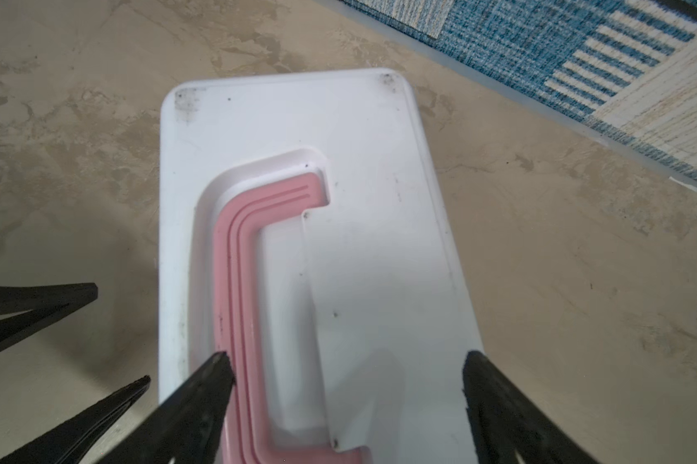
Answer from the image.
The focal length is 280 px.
- side offset the handle at (238, 269) (cm): 4.7 to the left
- tool tip to the handle at (238, 269) along axis (cm): 3.9
- the handle at (238, 269) vertical misalignment, end effector frame (cm): 1.1 up
